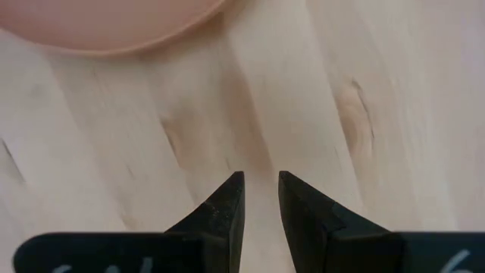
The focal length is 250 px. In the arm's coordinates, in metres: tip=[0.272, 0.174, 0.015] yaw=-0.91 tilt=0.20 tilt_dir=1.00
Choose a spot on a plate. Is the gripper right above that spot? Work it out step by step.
Plate: pixel (107, 23)
Going straight down, the gripper lands at: (265, 167)
Offset right in the image: about -0.079 m
Offset up in the image: about 0.071 m
Image right, in the arm's axes = (cos(yaw), sin(yaw)) = (cos(-0.91), sin(-0.91)) = (0.614, -0.790)
Image up, in the arm's axes = (-sin(yaw), cos(yaw)) = (0.790, 0.614)
Move = offset right * image right + offset up * image up = -0.079 * (0.614, -0.790) + 0.071 * (0.790, 0.614) = (0.008, 0.106) m
New position = tip + move = (0.272, 0.174) + (0.008, 0.106) = (0.280, 0.280) m
Distance to move = sqrt(0.008^2 + 0.106^2) = 0.106 m
Lined up (within 0.02 m)? 0.106 >= 0.02, so no
